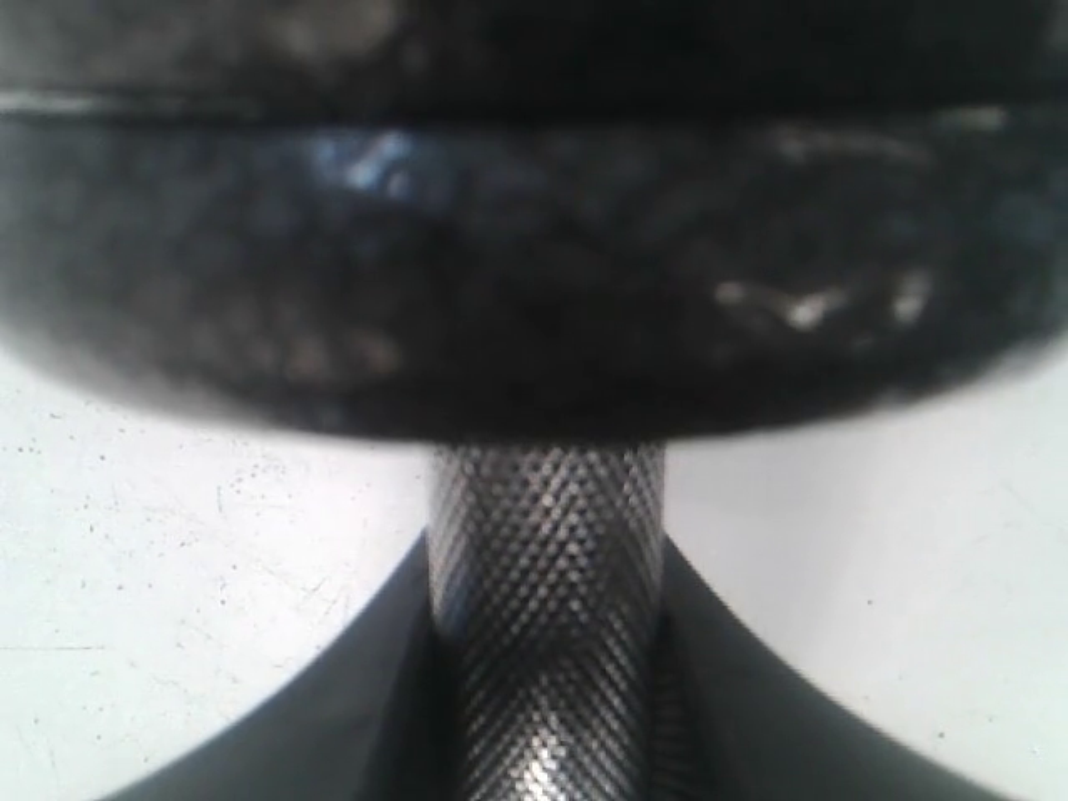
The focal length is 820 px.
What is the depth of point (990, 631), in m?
0.161
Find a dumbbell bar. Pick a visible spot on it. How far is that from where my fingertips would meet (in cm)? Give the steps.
Where the fingertips would meet: at (542, 582), depth ≈ 12.0 cm
Dumbbell bar: at (546, 559), depth ≈ 8.0 cm
Forward = object depth − fingertip depth = 8.0 − 12.0 = -4.0 cm
Right of the fingertips ≈ 0.0 cm
Down from the fingertips ≈ -1.3 cm
Distance = √(forward² + right² + down²) = √((-4.0)² + 0.0² + (-1.3)²) = 4.2 cm
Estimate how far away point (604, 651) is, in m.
0.082
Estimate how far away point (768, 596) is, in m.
0.163
